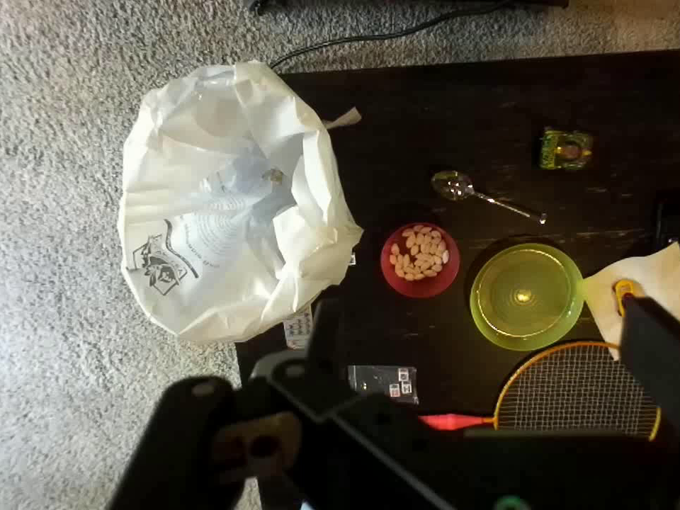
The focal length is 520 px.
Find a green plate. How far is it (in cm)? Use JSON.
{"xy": [526, 282], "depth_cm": 84.9}
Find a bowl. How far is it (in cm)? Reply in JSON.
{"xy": [421, 289], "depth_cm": 85.0}
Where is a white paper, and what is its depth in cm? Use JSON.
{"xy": [667, 280], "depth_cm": 84.7}
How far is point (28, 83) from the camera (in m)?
1.22
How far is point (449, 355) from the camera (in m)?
0.89
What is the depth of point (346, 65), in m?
1.20
